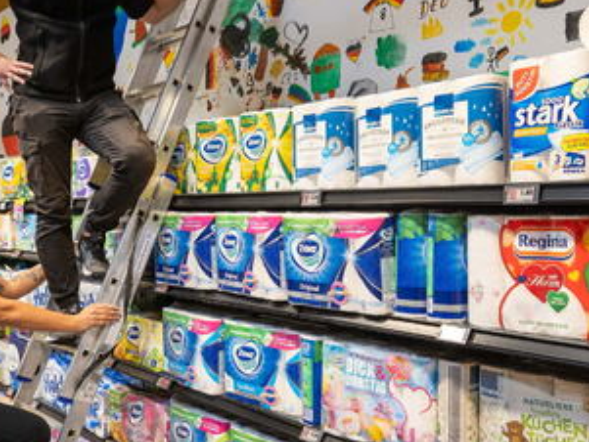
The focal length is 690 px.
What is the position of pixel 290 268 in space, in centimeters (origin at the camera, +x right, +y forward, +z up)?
(-1, 223, -16)

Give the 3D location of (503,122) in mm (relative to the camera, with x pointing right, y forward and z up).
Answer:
(529, 1718, 247)

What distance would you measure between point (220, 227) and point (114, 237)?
2.54 feet

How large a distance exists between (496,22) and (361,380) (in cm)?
127

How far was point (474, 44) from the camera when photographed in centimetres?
239

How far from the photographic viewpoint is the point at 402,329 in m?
1.86

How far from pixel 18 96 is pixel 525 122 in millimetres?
2127

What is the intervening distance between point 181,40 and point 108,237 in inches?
36.5

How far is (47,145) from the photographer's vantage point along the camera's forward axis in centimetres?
281

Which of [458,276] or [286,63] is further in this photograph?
[286,63]

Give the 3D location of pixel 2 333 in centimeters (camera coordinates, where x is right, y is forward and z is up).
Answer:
(-182, 440, -71)

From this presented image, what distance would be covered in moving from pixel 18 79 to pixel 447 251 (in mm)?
1867

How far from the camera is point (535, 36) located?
221 centimetres

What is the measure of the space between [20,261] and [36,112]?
2.12 meters

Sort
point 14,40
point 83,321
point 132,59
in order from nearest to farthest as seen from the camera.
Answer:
point 83,321
point 132,59
point 14,40

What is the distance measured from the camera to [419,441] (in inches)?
74.3

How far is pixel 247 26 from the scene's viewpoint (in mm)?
3439

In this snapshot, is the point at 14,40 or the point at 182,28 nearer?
the point at 182,28

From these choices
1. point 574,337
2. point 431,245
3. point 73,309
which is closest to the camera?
point 574,337

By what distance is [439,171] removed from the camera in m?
1.78

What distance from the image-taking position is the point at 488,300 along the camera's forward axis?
5.61 ft

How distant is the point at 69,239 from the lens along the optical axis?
285 centimetres

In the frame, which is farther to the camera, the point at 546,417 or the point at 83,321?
the point at 83,321
